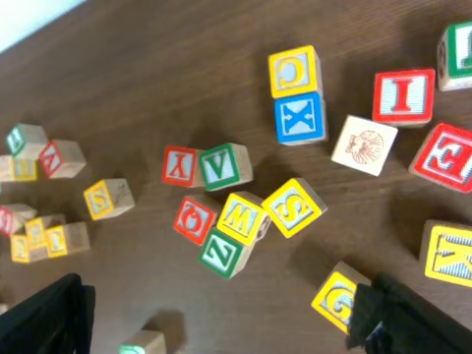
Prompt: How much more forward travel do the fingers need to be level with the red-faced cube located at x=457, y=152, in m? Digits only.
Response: 0.094

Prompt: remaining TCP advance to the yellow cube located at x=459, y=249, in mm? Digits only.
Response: 72

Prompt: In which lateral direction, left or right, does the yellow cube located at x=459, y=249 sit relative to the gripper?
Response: right

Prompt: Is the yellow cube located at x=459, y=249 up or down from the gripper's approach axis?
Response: down

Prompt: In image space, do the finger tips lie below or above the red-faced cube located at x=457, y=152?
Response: below

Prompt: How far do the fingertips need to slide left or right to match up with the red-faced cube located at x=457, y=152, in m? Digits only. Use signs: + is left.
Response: -0.139

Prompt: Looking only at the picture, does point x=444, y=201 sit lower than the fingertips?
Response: no

